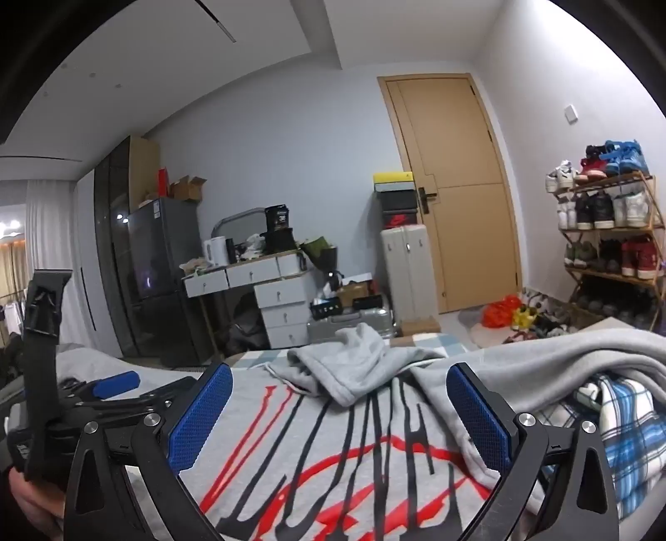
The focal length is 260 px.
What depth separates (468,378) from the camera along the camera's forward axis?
0.094 m

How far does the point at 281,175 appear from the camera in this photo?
6.200 feet

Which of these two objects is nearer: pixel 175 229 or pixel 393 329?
pixel 393 329

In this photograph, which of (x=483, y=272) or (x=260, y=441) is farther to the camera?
(x=483, y=272)

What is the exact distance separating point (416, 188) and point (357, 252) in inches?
27.32

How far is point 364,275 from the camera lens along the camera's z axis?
1.698m

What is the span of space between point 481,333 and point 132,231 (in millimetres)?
2750

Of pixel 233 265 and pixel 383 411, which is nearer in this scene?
pixel 383 411

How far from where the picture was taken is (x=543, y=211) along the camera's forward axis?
1.412 metres

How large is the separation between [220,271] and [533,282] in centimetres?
246.0

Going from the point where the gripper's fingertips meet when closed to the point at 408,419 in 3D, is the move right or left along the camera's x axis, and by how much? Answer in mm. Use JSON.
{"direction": "right", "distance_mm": 88}

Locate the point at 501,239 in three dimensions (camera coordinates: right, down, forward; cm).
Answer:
(134.4, -41.6, 183.0)

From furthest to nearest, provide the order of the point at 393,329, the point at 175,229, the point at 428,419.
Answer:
1. the point at 175,229
2. the point at 393,329
3. the point at 428,419

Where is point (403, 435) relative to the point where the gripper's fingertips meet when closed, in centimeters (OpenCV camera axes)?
(7.6, 15.1, 15.2)

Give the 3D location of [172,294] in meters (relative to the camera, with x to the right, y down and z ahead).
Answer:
(-1.283, 0.039, 1.618)

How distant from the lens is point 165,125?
1840 millimetres

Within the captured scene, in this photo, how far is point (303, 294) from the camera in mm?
1556

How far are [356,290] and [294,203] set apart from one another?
95.5 centimetres

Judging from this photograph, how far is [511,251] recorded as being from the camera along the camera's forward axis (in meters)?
1.839

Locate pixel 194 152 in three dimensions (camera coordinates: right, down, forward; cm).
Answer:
(-142.1, -131.2, 189.1)

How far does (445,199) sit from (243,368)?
1.864 m

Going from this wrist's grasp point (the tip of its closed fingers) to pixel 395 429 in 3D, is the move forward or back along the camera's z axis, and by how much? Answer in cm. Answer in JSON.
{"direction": "forward", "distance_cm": 16.4}

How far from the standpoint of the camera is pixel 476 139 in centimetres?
169.3

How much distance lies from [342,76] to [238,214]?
1.537m

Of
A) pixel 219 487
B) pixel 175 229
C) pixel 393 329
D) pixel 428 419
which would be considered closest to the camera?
pixel 219 487

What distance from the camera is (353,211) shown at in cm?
190.2

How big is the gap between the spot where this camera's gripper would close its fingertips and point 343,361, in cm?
33.0
